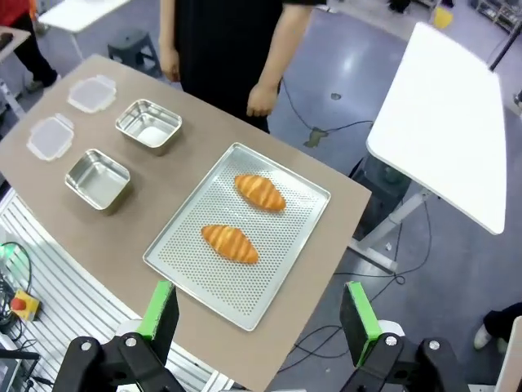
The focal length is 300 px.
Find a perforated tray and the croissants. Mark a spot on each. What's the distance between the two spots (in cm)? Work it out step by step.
Perforated tray: at (203, 253), depth ≈ 68.1 cm
Croissants: at (231, 242), depth ≈ 65.1 cm
Difference in the image plane ≈ 7.6 cm
Depth difference = 68.1 − 65.1 = 3.0 cm
Total distance = √(difference in the image plane² + depth difference²) = √(7.6² + 3.0²) = 8.2 cm
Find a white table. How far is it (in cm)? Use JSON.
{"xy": [440, 122], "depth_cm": 96.0}
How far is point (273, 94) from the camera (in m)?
0.890
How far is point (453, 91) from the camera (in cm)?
106.7
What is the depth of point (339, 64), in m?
2.373
